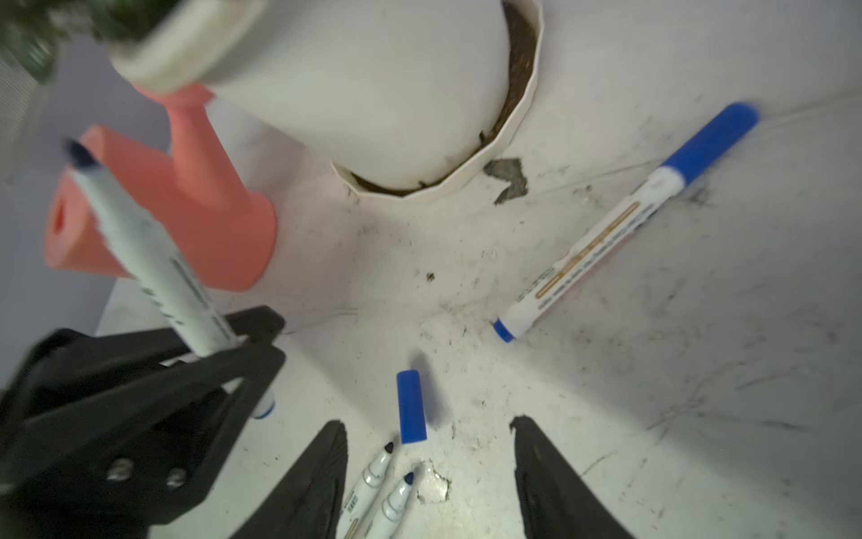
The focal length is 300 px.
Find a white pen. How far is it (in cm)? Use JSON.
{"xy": [139, 242], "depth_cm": 8.5}
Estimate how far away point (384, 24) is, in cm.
10.2
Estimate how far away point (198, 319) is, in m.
0.11
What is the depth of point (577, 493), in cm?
6.3
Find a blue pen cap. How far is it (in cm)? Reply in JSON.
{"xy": [737, 118], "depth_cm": 12.5}
